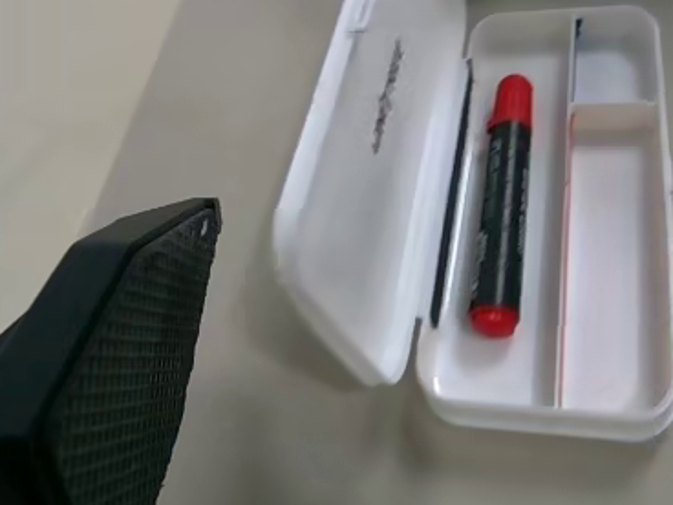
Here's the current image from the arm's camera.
**Give me the range from the camera to point 476,68. Use cm. Just the number.**
30.5

**Give me the range from the camera to point 72,421. Use cm. Just the number.**
6.5

**Give me the range from the camera to point 547,432. Use cm. Just the number.**
21.5

**Give me the range from the camera to point 416,359. Use cm. Just the number.**
24.4

**Give me the range from the camera to point 500,108. Use cm. Just the number.**
27.9

**Give me the range from the camera to point 461,346. Use cm. Just the number.**
24.4

